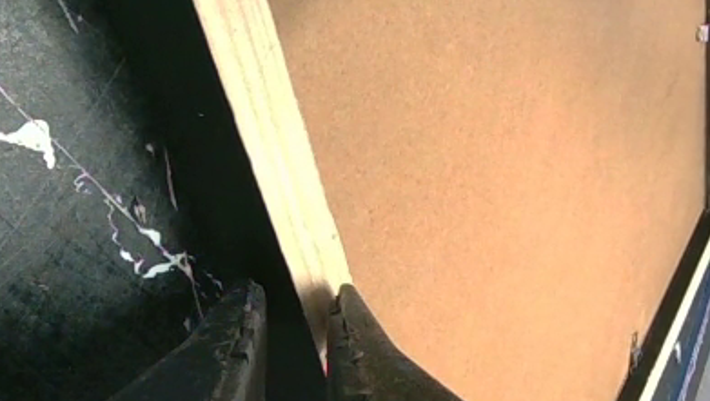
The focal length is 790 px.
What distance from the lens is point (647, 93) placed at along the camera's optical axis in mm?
343

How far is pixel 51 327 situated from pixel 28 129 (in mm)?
32

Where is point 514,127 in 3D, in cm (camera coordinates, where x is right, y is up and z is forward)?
(4.7, 2.1, 23.5)

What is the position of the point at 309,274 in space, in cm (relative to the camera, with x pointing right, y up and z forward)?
(-0.8, -1.3, 14.2)

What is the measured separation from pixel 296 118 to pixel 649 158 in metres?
0.274

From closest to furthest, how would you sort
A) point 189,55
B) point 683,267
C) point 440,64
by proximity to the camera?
point 189,55 → point 440,64 → point 683,267

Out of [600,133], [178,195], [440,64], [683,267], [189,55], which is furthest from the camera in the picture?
[683,267]

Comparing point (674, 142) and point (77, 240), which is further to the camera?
point (674, 142)

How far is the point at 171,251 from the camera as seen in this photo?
14.0 centimetres

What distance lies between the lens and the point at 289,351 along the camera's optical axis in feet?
0.504

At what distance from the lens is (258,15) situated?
0.394 feet

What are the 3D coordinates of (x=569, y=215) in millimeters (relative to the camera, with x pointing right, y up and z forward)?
(76, -5, 285)

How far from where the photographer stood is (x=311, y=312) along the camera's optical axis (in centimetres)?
14.5

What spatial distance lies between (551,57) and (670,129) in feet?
0.548

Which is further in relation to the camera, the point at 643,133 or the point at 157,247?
the point at 643,133

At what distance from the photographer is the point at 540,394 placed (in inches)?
11.49

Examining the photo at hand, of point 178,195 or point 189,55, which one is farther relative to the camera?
point 178,195

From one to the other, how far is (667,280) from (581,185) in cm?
17.3

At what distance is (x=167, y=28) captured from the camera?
4.57 inches

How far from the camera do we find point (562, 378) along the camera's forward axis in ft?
1.018

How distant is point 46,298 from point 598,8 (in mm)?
223

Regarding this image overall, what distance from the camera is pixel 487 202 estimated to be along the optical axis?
227 mm

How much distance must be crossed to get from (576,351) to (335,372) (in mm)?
233
